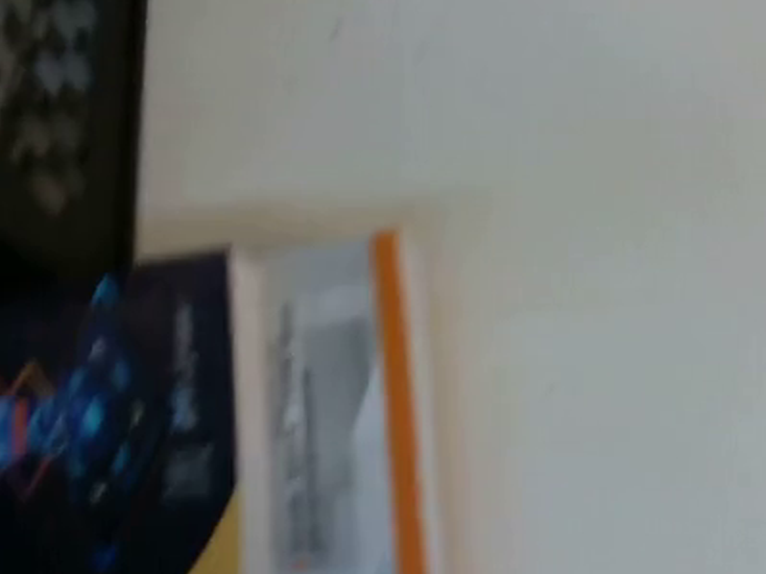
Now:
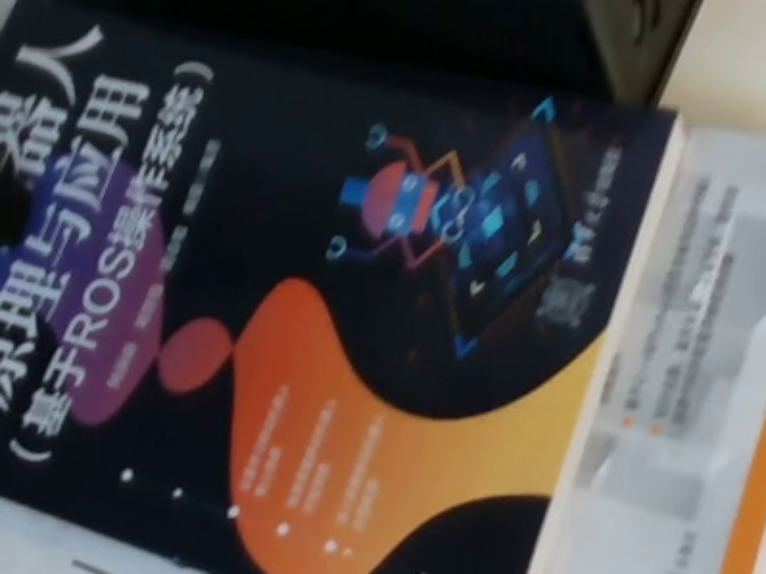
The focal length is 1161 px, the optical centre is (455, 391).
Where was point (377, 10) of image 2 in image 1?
out of view
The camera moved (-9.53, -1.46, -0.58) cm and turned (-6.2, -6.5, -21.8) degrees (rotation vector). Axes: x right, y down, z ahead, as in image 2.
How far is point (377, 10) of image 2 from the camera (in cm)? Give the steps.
In image 1: out of view, so can't triangulate
Depth by eye ≈ 35.9 cm
